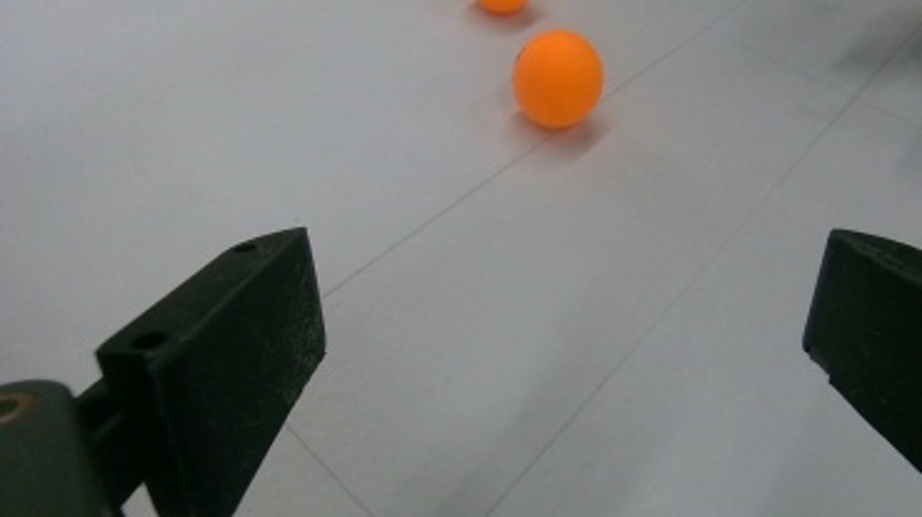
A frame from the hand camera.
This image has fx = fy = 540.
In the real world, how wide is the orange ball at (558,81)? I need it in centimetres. 3.9
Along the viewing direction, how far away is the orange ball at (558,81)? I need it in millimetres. 223
